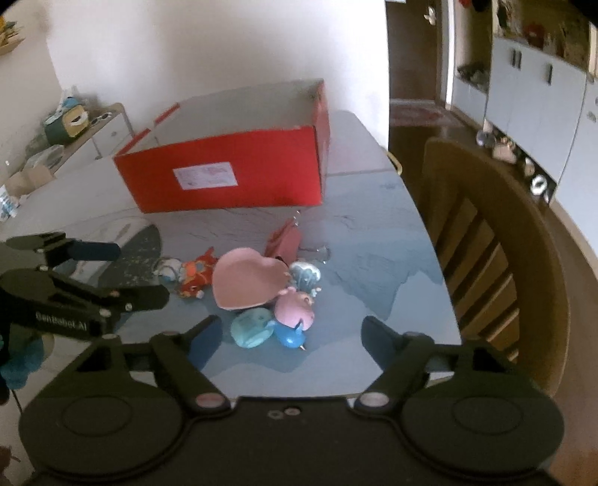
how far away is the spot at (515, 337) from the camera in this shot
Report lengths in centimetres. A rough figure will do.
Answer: 24 cm
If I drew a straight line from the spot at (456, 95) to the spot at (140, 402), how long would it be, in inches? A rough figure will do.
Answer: 116 in
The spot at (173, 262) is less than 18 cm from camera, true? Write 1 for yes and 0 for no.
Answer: 0
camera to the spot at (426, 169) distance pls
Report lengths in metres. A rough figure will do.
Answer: 0.42 m
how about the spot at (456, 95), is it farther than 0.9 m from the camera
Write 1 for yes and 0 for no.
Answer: 1
